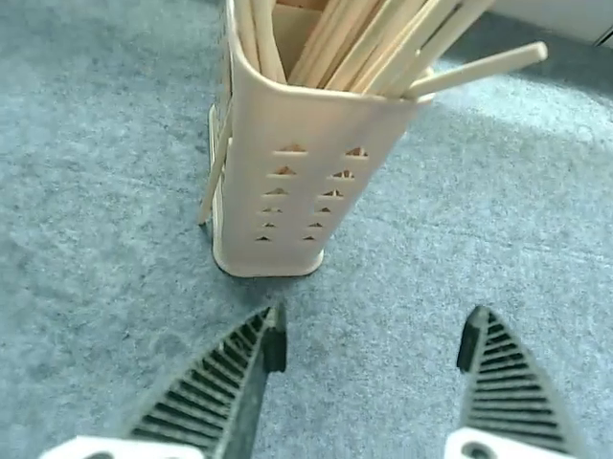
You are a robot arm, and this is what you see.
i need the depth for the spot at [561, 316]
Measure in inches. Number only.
12.8
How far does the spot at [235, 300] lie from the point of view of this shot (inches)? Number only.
10.4
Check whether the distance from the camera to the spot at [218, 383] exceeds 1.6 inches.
yes
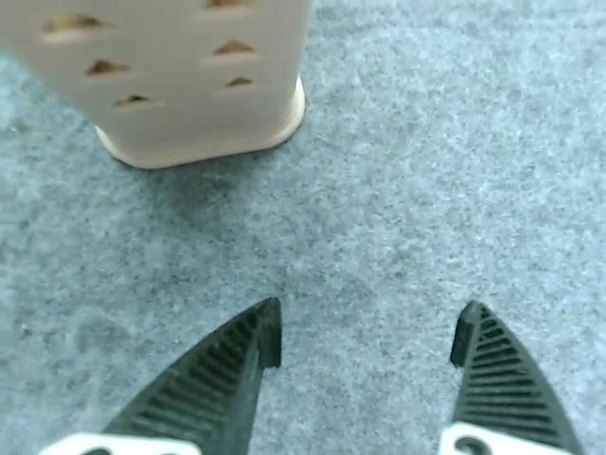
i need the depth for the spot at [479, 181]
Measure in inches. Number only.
6.3
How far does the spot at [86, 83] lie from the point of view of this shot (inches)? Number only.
3.7
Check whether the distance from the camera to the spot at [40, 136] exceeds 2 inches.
yes
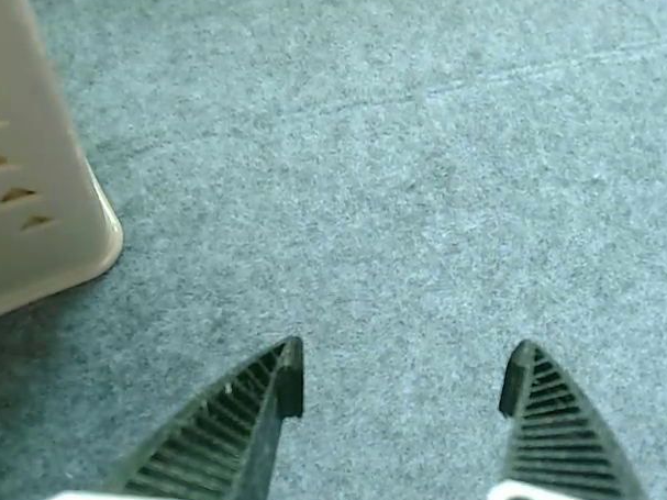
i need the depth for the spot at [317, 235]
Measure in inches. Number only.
8.8
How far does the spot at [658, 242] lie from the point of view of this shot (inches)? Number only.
10.4
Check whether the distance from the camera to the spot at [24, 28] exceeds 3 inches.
yes
